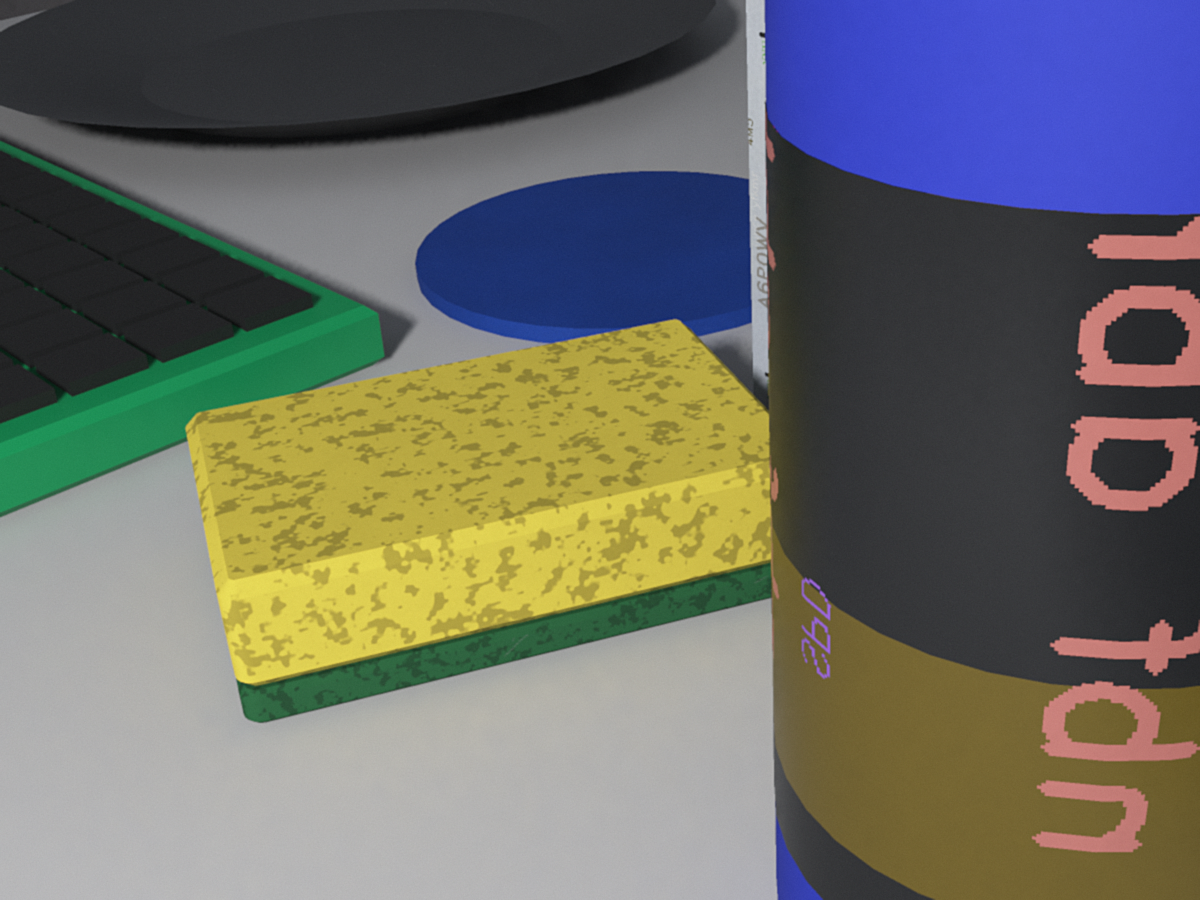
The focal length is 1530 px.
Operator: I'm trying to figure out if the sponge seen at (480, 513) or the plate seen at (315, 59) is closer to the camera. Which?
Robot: sponge
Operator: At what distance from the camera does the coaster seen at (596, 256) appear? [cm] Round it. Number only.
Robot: 36
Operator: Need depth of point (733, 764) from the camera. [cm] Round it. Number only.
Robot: 21
